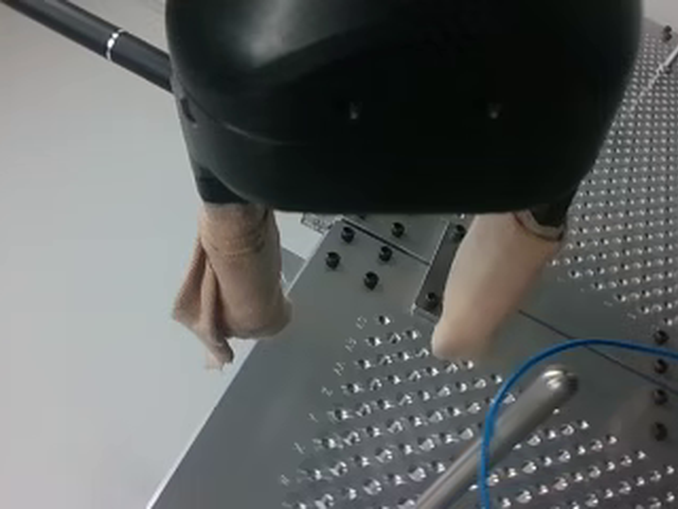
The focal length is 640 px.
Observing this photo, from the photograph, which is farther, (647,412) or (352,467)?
(647,412)

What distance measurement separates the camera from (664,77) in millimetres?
836

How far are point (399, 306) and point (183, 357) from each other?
0.15 meters

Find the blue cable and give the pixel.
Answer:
(562,346)

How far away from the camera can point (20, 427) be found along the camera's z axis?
0.995 feet

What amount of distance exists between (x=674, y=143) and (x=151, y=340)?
0.62 meters

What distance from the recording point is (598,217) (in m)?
0.57

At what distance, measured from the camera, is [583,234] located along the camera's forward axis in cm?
55.0

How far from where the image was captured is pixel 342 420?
0.36m

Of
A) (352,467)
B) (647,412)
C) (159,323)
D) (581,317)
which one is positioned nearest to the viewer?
(352,467)

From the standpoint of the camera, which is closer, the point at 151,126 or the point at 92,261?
the point at 92,261

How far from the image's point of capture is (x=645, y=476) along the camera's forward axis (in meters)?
0.40

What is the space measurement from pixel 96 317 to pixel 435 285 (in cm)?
22.0

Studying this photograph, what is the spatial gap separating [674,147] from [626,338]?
0.33 meters

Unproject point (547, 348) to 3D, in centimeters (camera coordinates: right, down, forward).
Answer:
(14.3, 6.5, 44.1)

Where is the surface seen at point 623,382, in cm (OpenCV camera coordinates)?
(19.6, 8.8, 44.5)

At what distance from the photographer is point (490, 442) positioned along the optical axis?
9.37 inches

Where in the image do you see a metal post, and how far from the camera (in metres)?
[511,420], 0.228 metres

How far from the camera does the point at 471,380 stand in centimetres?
40.5
